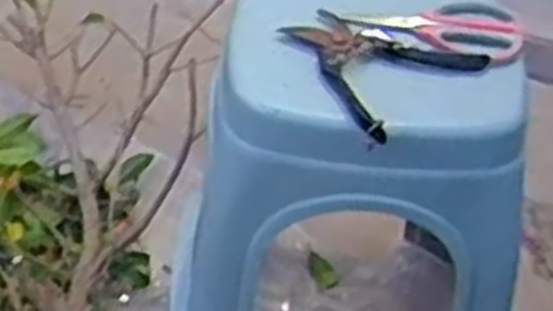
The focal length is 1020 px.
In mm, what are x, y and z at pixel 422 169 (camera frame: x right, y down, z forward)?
(125, 12, 880)

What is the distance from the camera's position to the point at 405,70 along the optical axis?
91.7 cm

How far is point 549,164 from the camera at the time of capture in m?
1.60

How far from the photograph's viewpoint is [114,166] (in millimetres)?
1391

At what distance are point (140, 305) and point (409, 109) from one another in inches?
22.16

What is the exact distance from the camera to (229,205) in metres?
0.96

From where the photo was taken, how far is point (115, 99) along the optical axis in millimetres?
1557

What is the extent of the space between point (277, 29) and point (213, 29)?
1.956 feet

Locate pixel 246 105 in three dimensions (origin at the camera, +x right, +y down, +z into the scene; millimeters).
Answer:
(-26, -44, 885)

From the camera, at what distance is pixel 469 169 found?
2.916ft

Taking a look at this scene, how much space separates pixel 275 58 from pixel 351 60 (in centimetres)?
6.9

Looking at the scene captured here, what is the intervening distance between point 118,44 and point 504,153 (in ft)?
2.55

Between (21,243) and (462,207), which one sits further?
(21,243)

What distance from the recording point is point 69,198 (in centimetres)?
140.1

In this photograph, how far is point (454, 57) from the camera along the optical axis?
37.14 inches

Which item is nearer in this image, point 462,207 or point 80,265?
point 462,207

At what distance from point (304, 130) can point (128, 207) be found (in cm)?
62.2

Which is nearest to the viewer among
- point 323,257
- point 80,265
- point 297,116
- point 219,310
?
point 297,116

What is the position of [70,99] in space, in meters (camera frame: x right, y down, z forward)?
(-0.322, -0.087, 1.581)

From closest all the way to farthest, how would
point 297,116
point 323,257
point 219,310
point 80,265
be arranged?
point 297,116 → point 219,310 → point 80,265 → point 323,257

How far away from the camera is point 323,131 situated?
0.86 m

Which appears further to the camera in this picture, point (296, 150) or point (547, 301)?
point (547, 301)

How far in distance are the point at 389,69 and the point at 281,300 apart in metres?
0.50
